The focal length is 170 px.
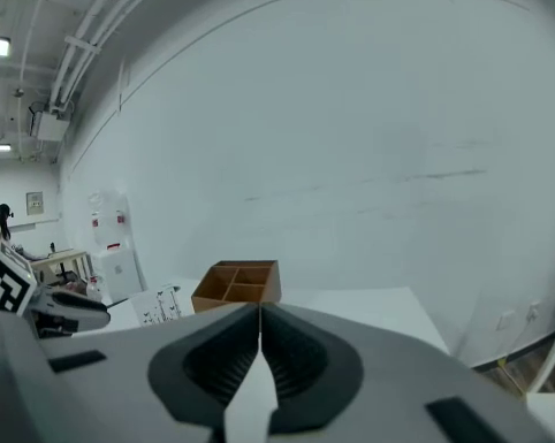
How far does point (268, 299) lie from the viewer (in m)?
0.382

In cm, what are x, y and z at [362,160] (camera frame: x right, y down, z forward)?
(30.8, -21.6, 58.4)

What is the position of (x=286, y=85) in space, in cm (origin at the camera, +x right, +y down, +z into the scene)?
(4.9, -56.7, 61.9)

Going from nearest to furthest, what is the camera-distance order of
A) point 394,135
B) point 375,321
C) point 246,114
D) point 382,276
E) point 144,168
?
1. point 375,321
2. point 394,135
3. point 382,276
4. point 246,114
5. point 144,168

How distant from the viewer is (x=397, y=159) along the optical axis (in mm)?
545

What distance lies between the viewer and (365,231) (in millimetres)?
612

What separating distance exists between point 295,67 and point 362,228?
2.336 ft

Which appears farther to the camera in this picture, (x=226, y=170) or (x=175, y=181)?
(x=175, y=181)

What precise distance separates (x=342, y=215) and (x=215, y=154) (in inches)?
24.46

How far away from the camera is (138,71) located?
36.24 inches

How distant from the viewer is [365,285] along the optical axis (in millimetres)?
632

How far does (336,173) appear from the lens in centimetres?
61.8

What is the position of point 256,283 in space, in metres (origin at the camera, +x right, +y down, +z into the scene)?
(-0.055, 0.168, 0.451)

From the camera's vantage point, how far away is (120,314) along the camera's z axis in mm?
374

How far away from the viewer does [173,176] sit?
86.6 cm

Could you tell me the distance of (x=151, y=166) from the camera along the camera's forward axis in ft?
3.028

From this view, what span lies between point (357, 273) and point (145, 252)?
133.3cm

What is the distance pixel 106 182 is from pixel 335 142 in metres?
1.943

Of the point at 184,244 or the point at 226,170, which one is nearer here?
the point at 226,170

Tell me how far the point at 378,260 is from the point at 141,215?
4.642 feet

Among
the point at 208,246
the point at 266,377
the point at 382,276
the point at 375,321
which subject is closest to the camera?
the point at 266,377

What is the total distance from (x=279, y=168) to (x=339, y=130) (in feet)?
0.888

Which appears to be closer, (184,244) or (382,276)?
(382,276)
